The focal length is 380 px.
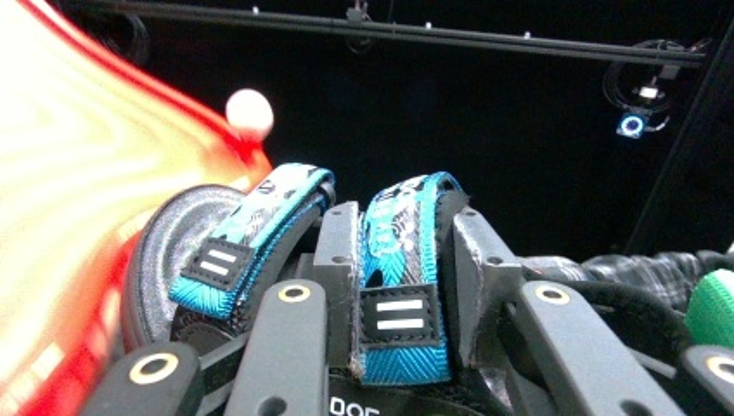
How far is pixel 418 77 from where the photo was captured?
4.209 ft

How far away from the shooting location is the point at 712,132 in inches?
43.20

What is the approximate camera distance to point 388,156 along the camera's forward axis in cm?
146.1

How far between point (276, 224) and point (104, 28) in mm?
1591

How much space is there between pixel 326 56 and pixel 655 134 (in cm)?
112.3

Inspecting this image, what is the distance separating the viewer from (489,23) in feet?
3.78

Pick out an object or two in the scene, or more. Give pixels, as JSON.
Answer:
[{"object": "red top shelf", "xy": [70, 215]}]

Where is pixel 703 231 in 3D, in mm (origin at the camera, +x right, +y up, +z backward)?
(1108, -76, -1228)

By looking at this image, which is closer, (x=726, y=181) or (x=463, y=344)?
(x=463, y=344)

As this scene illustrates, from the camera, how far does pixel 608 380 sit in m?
0.05

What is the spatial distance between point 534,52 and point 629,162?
1.885 ft

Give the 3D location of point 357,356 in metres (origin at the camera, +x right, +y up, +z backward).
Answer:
(-0.002, -0.033, -0.085)

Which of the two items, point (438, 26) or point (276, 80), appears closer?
point (438, 26)

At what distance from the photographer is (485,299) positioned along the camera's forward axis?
0.255 ft

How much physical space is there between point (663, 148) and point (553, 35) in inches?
19.84

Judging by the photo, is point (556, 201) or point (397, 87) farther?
point (556, 201)

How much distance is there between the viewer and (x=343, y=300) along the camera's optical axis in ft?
0.27

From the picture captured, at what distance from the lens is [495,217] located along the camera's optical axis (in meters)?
1.54
